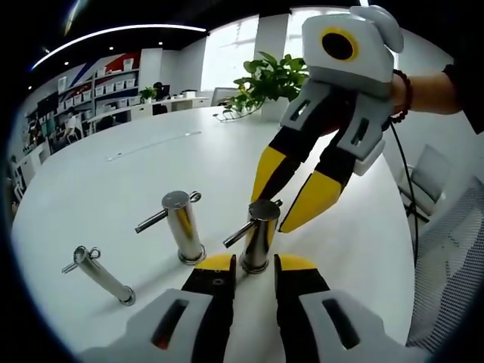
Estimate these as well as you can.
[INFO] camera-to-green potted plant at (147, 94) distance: 230 cm.
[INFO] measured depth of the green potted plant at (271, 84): 61 cm.
